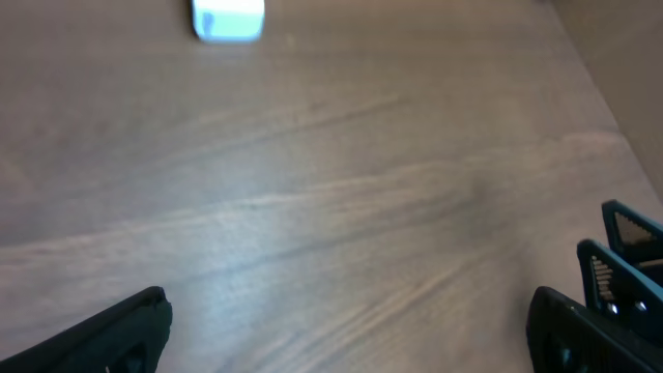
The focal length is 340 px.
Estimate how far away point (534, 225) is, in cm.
58.0
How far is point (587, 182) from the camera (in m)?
0.680
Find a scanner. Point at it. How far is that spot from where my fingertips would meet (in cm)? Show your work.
Where the fingertips would meet: pixel (329, 306), depth ≈ 9.5 cm
Scanner: pixel (229, 19), depth ≈ 43.4 cm
Forward = object depth - fingertip depth = 43.4 - 9.5 = 33.9 cm
Right of the fingertips ≈ -13.4 cm
Down from the fingertips ≈ -25.2 cm
Total distance = √(forward² + right² + down²) = √(33.9² + (-13.4)² + (-25.2)²) = 44.3 cm
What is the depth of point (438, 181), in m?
0.529
